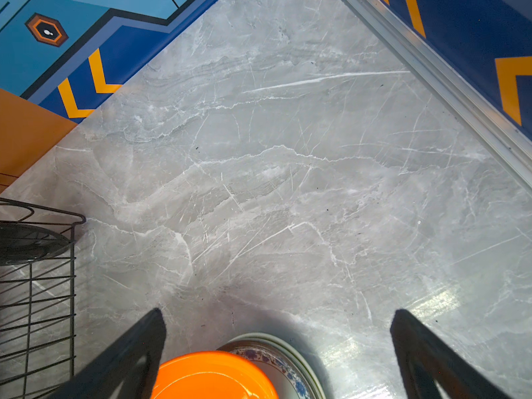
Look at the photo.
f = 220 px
Looking at the wrist feed, should the fingers be moved up or down to point at the orange plate located at (216, 374)?
Answer: down
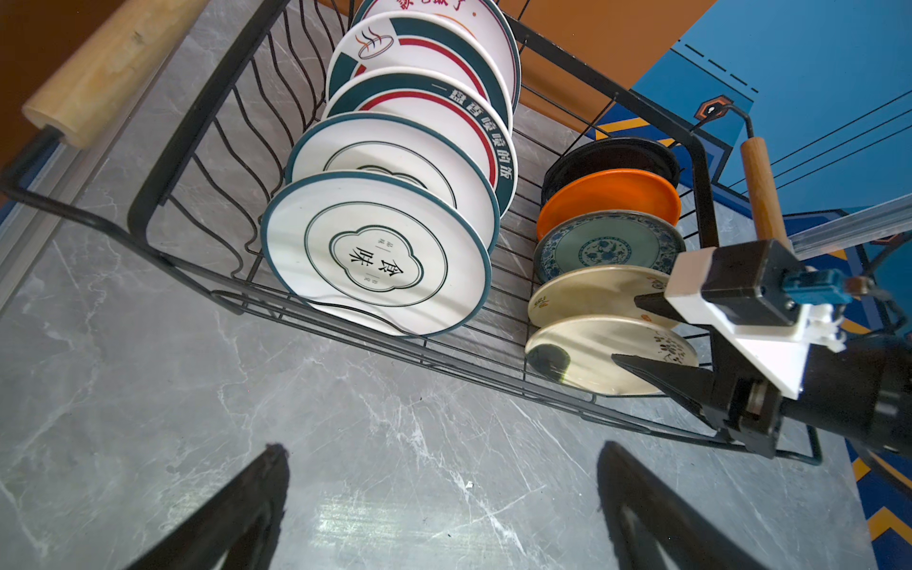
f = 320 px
Looking at the wrist feed, should the fingers be moved up or down to point at the orange plate located at (622, 188)?
Answer: up
